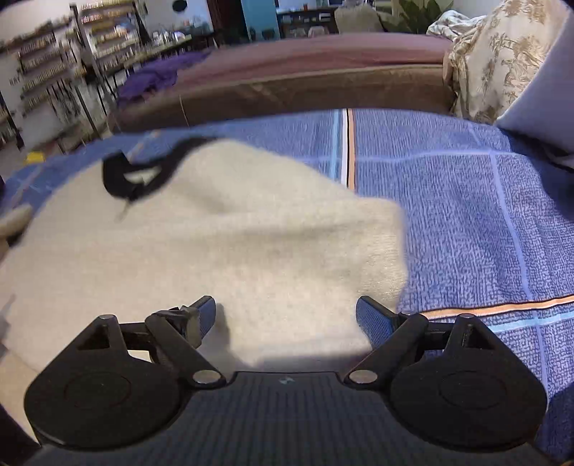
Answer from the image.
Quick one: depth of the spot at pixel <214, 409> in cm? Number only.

4.5

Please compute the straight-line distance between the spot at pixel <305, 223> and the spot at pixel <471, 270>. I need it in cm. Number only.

11.2

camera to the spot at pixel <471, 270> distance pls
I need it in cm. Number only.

14.3

